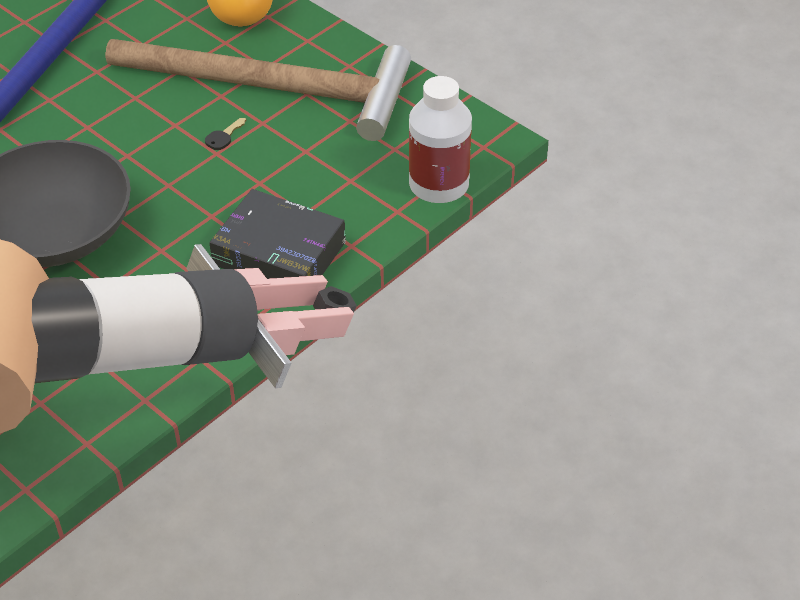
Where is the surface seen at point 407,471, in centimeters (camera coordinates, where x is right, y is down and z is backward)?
(1.2, 26.4, -223.6)

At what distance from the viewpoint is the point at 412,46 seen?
9.644 feet

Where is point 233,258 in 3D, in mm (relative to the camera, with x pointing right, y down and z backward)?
(-139, -35, -1216)

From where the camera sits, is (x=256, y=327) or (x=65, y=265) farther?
(x=65, y=265)

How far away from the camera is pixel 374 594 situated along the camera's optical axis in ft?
6.862

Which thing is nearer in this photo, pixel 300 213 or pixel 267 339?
pixel 267 339

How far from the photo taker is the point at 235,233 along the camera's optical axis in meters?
1.221

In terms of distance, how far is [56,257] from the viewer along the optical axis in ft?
3.907

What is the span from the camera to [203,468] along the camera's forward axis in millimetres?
2241

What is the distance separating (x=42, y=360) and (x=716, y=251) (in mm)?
1842

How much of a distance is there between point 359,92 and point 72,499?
1.606 feet

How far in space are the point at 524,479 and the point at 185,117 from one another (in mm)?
1045

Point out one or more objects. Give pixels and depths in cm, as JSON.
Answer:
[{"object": "bowl", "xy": [61, 199], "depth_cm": 128.5}, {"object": "box", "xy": [277, 238], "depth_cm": 121.7}]

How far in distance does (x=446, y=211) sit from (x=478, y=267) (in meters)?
1.250

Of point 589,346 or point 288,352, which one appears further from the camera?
point 589,346

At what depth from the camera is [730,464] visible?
7.358ft

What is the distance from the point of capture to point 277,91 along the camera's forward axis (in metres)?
1.390

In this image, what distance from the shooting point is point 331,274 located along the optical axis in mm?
1229
